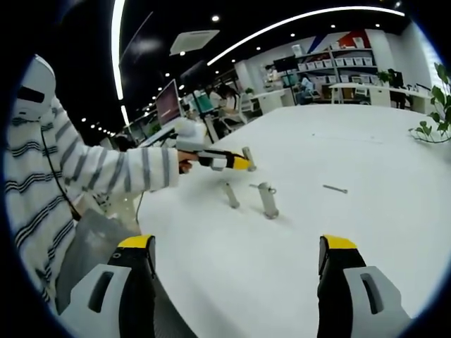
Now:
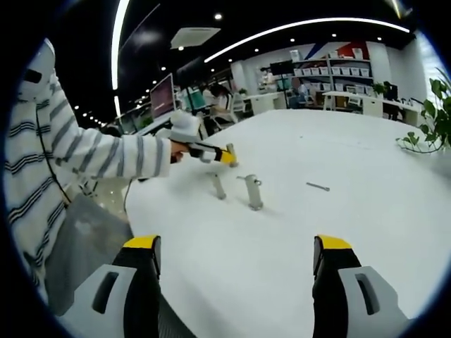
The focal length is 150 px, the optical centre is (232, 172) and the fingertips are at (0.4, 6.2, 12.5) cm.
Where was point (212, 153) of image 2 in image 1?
[223, 160]
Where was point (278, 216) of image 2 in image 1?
[295, 224]
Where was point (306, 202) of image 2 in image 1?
[323, 207]
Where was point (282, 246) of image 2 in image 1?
[299, 258]
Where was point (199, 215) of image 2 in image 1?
[211, 226]
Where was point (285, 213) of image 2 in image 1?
[302, 220]
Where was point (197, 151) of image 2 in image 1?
[207, 158]
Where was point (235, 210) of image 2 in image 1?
[250, 219]
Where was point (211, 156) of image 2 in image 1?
[222, 163]
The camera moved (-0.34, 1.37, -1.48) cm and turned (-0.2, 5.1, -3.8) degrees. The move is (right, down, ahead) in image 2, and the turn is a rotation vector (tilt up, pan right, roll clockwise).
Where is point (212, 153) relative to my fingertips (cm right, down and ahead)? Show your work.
In image 1: (223, 160)
Lens distortion: small
Without the rotation = (223, 160) rotated by (0.2, -5.1, 3.8) degrees = (210, 158)
Shift in y = 158 - 153 = 5 px, too small to triangulate
Depth by eye ~ 36.5 cm
Right of the camera ~ -5.0 cm
Down from the camera ~ -4.5 cm
From the fingertips = (right, down, depth) - fingertips = (-5.0, -4.5, 36.5) - (0.4, 6.2, 12.5) = (-5.4, -10.7, 24.0) cm
Between the fingers? no
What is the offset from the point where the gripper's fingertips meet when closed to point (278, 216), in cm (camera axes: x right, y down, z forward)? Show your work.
In image 1: (295, 224)
Lens distortion: too large to triangulate
Depth by eye ~ 23.5 cm
Right of the camera ~ 7.7 cm
Down from the camera ~ 7.5 cm
From the fingertips = (right, down, depth) - fingertips = (7.7, 7.5, 23.5) - (0.4, 6.2, 12.5) = (7.3, 1.3, 11.0) cm
Between the fingers? no
